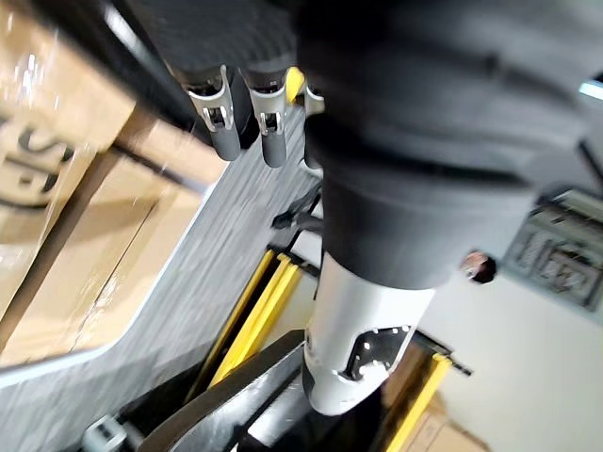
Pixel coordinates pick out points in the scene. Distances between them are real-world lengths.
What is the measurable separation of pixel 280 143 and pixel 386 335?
0.122 meters

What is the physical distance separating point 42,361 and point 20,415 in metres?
0.896

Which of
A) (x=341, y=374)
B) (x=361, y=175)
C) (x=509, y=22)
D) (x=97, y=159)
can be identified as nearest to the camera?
(x=509, y=22)

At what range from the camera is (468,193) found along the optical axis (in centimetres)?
5.4

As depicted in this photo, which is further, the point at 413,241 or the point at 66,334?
the point at 66,334

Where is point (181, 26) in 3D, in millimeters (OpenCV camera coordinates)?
(-32, -52, 72)

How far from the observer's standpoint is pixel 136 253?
28.9 centimetres

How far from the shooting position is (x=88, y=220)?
0.728 ft

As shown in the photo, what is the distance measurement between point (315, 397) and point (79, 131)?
202 mm

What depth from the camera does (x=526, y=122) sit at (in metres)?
0.048

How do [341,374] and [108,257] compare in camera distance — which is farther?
[108,257]

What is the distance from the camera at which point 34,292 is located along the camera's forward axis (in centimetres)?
22.7

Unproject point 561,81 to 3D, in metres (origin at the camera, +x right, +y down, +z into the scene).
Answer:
(0.040, -0.024, 0.045)

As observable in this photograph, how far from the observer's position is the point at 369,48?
1.90 inches

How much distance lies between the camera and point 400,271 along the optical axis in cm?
6.9

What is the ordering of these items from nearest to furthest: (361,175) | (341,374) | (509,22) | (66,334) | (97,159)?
(509,22), (361,175), (341,374), (97,159), (66,334)

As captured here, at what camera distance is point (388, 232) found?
0.211 ft

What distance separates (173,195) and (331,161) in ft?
0.829

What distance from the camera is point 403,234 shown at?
2.47 inches

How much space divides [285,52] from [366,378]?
104 millimetres

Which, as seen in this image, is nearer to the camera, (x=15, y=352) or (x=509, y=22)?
(x=509, y=22)

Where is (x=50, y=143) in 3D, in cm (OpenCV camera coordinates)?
(-15.0, -5.2, 16.4)

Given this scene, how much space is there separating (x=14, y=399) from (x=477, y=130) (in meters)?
1.229
